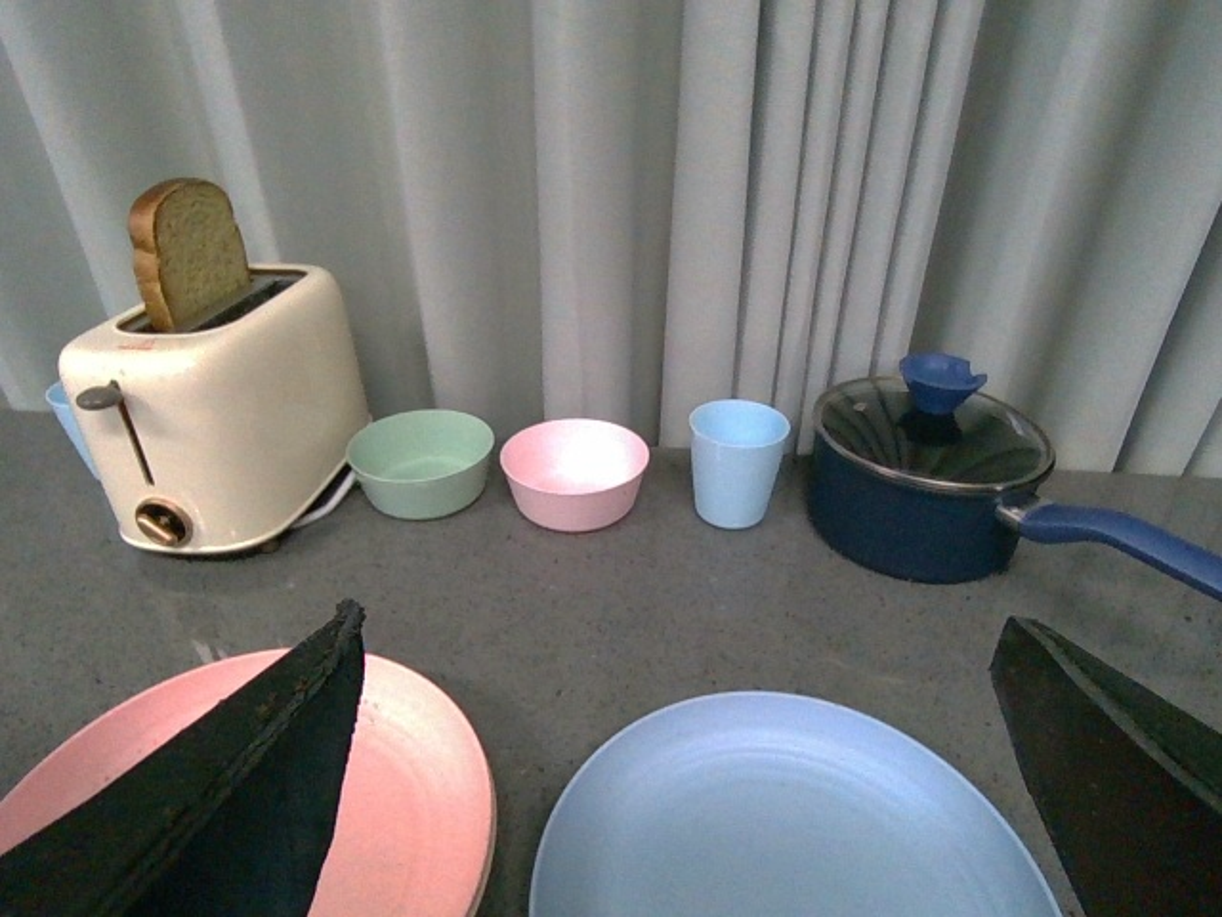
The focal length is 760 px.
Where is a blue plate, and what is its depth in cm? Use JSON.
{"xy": [793, 824], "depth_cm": 37.6}
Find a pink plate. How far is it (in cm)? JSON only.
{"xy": [409, 765], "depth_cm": 39.4}
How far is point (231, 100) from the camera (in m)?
0.583
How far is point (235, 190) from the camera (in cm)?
62.9
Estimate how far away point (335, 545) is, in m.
0.579
